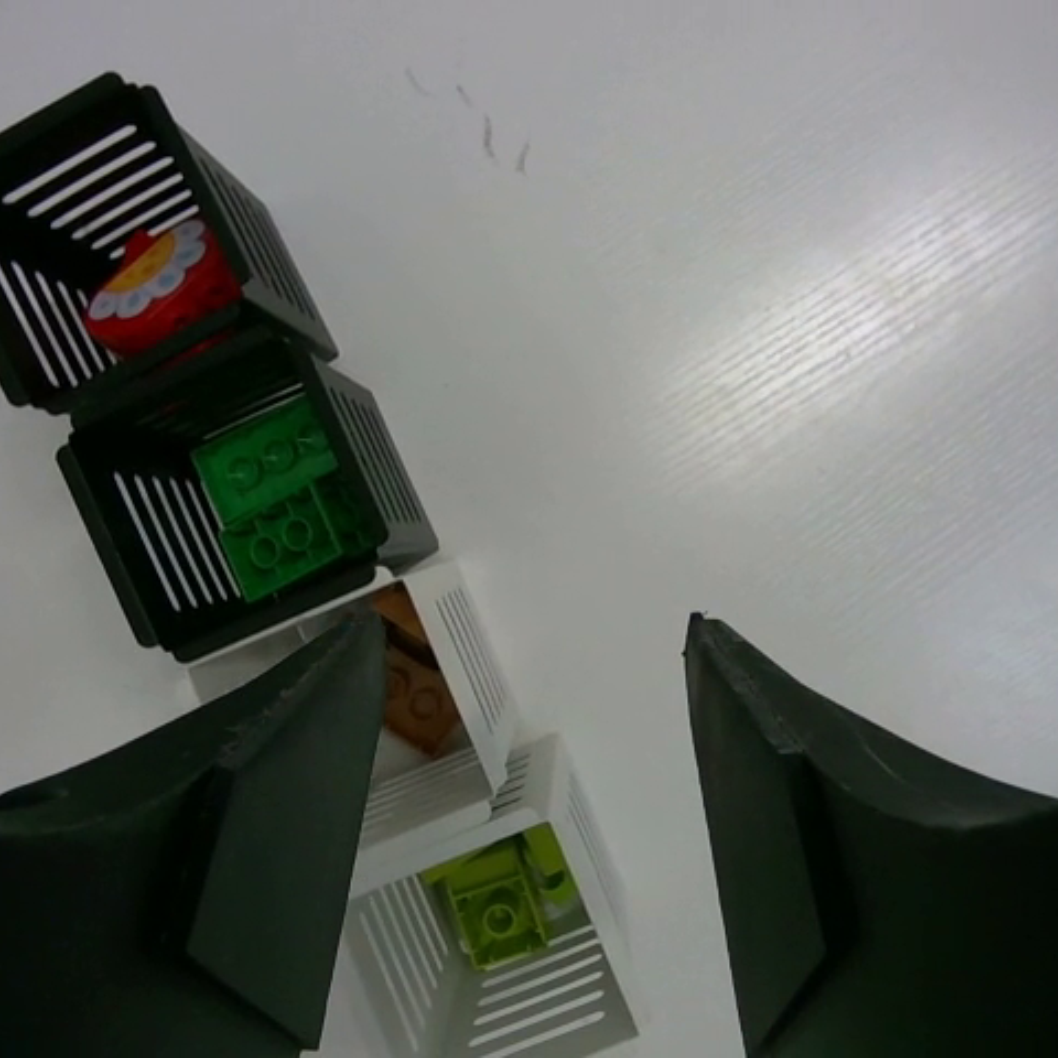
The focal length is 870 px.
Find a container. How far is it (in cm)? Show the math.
Pixel: (153, 552)
Opposite edges: (185, 365), (297, 612)
Size in the image = sqrt((297 - 185)^2 + (612 - 365)^2) = 271 px
Real size: about 8.4 cm
Depth = focal length * real size / size in the image = 870 * 8.4 / 271 = 27.0 cm
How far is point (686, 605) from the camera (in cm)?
36.6
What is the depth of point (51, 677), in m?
0.373
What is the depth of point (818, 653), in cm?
36.5
